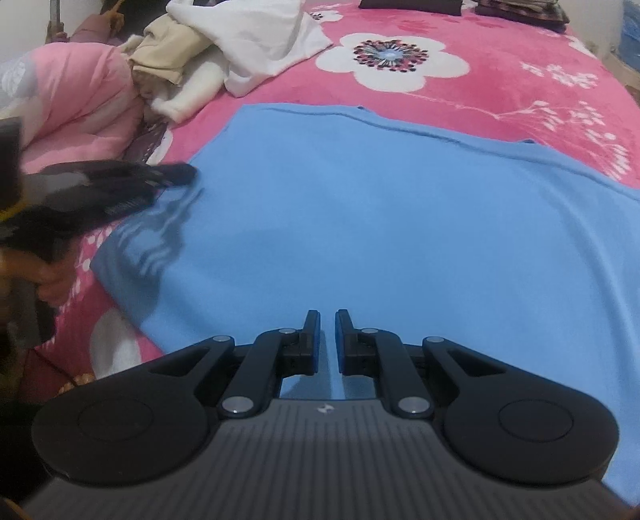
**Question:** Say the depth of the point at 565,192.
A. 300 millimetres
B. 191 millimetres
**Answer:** B

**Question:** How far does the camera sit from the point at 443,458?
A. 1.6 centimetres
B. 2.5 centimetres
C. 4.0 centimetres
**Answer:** C

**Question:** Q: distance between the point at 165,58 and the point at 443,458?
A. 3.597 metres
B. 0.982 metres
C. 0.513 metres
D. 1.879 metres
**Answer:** C

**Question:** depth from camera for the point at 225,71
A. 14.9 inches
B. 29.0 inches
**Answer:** A

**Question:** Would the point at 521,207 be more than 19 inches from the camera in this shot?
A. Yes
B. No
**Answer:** B

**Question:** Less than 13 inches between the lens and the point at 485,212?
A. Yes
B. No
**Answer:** A

